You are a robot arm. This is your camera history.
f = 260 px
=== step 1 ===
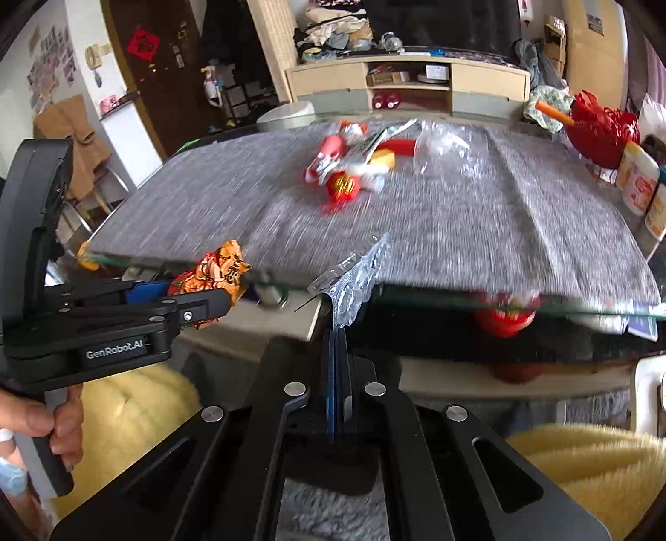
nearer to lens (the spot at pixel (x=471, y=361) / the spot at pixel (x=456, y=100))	the spot at pixel (x=471, y=361)
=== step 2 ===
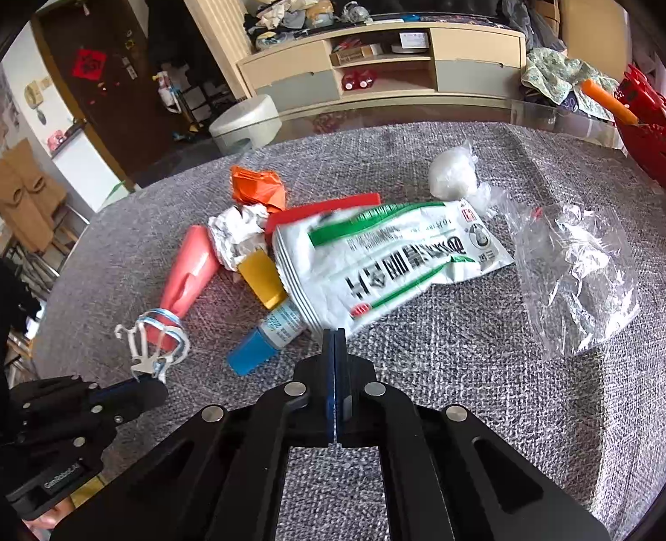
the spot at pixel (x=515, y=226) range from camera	144 millimetres
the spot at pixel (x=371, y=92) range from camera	1117 millimetres
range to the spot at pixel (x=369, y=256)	124 millimetres
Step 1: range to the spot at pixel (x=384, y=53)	1213 millimetres
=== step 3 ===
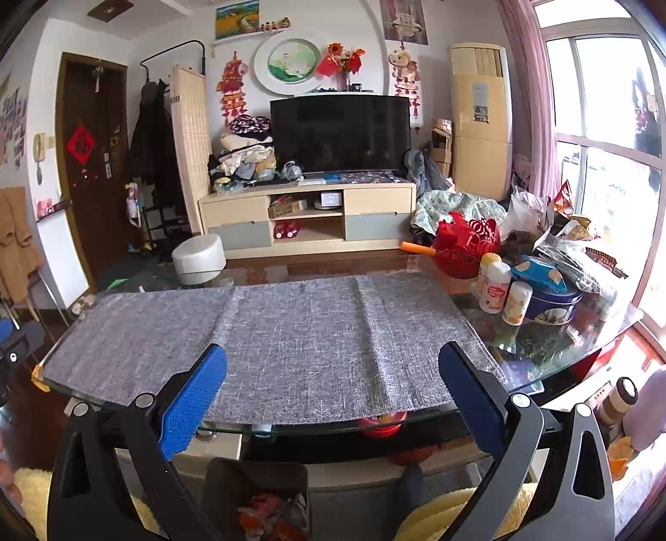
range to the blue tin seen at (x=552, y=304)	405 millimetres
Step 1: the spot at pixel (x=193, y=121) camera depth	1962 millimetres
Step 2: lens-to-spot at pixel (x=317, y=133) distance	293 millimetres
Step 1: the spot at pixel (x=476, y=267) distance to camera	201 millimetres
